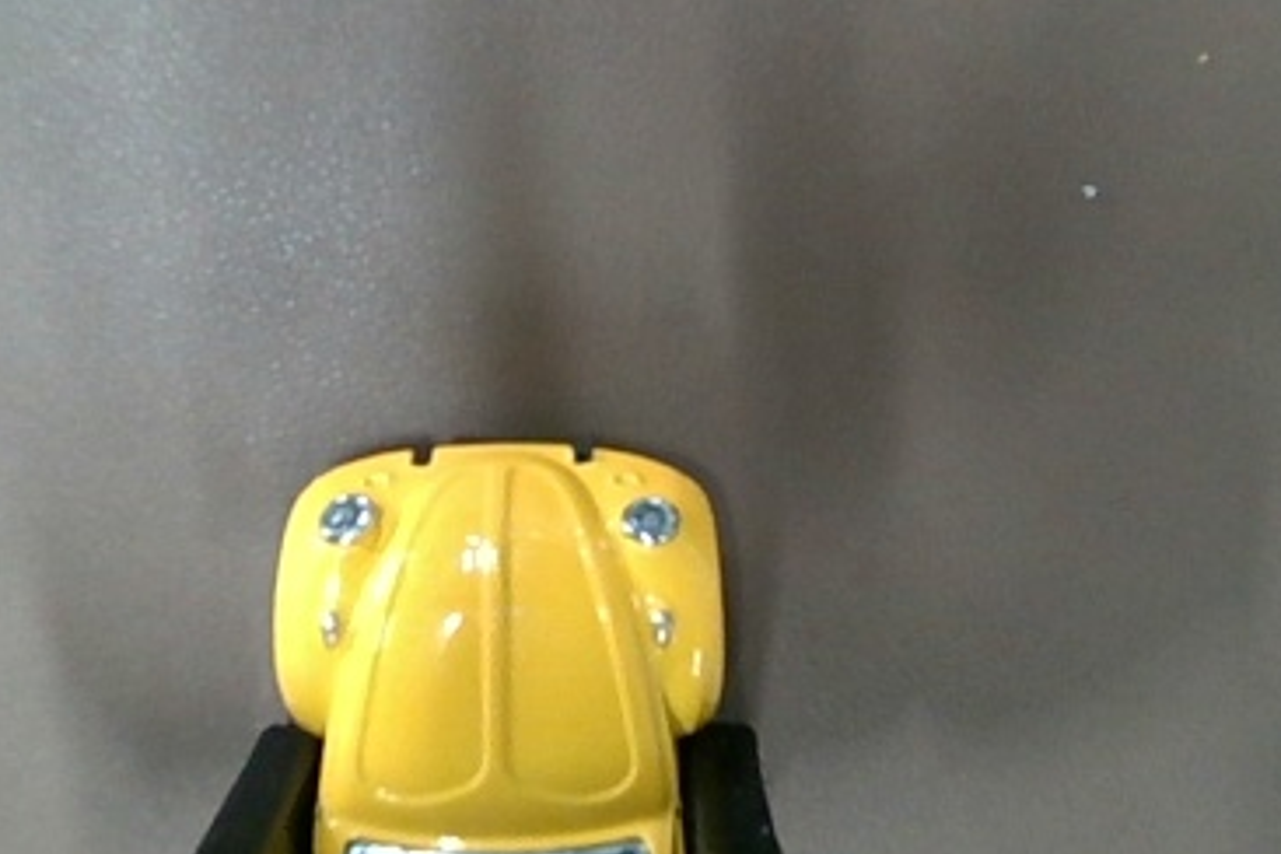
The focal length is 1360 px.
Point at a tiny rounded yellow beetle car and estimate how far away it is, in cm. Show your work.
Pixel: (495, 610)
Edges: (320, 777), (677, 777)
Apparent size = 677 - 320 = 357 px
Physical size ≈ 3.4 cm
Depth = focal length × physical size / apparent size = 1360 × 3.4 / 357 = 13.0 cm
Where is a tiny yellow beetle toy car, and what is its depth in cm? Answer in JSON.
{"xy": [502, 838], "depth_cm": 12.5}
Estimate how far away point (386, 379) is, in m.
0.152
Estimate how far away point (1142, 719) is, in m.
0.163
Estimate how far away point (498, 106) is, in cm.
14.7
